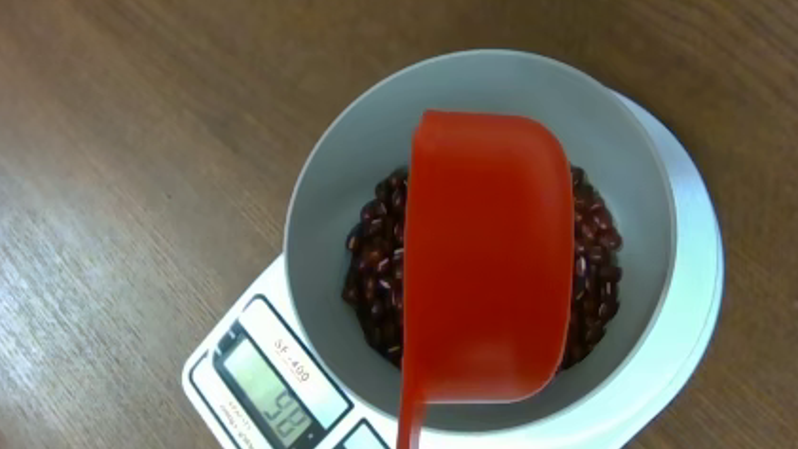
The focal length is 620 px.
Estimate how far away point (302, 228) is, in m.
0.206
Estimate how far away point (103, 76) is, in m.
0.354
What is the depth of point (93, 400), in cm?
31.4
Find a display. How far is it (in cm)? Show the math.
Pixel: (287, 417)
Endpoints: (233, 347), (299, 435)
Size in pixels = √((299 − 233)² + (435 − 347)²) = 110 px
Actual size ≈ 5.0 cm
Distance = focal length × actual size / size in pixels = 620 × 5.0 / 110 = 28.2 cm
